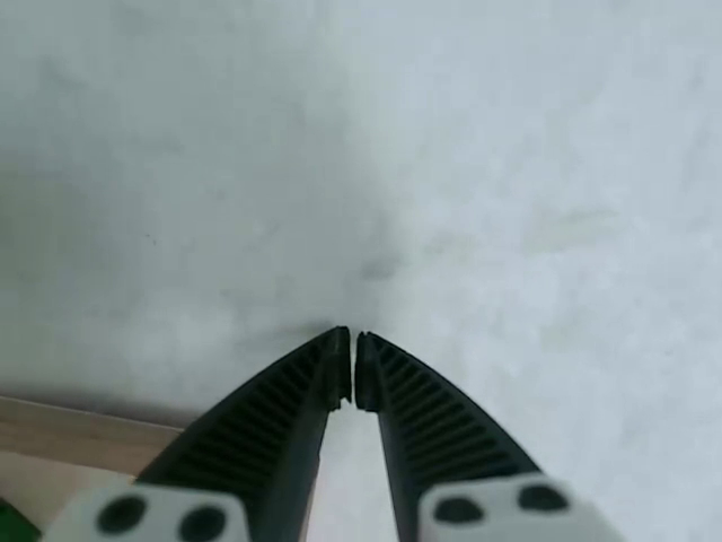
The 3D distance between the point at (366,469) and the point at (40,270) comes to 0.11 m.
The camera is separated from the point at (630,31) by 0.11 m.
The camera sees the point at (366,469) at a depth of 0.15 m.
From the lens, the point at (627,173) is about 0.12 m away.
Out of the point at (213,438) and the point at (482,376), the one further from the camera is the point at (482,376).
